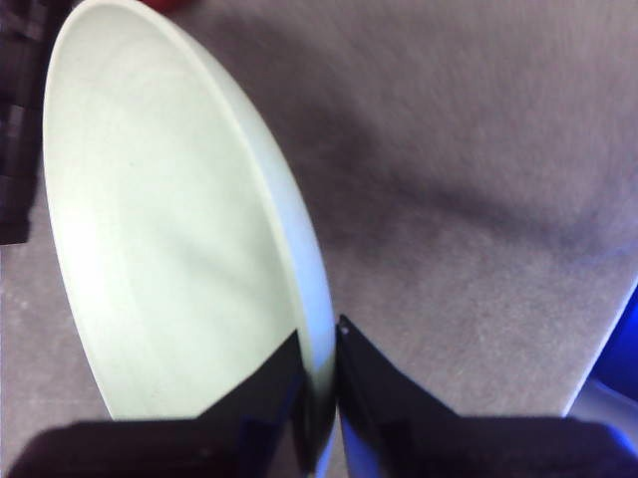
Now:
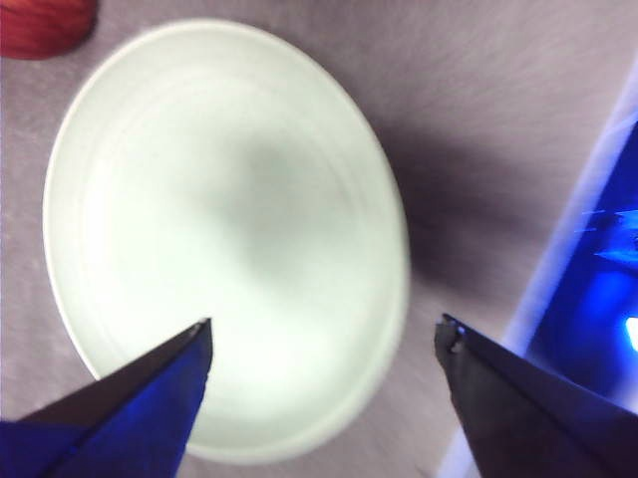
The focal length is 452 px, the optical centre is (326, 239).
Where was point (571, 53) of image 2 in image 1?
out of view
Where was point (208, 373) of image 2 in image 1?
on the gripper
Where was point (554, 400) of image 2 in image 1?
on the gripper
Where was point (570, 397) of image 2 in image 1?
on the gripper
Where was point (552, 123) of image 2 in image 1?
out of view
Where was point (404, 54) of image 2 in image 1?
[539, 21]
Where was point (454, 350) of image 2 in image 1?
on the gripper
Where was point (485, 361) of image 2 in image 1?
on the gripper
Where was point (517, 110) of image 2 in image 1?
out of view
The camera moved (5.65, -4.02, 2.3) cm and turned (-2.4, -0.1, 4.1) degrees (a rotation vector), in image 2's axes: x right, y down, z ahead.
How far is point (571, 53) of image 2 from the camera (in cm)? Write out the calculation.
In image 1: out of view, so can't triangulate
Estimated depth ≈ 14.7 cm
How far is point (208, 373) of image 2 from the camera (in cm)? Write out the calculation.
In image 1: it moves with the camera, so can't triangulate
Estimated depth ≈ 9.5 cm
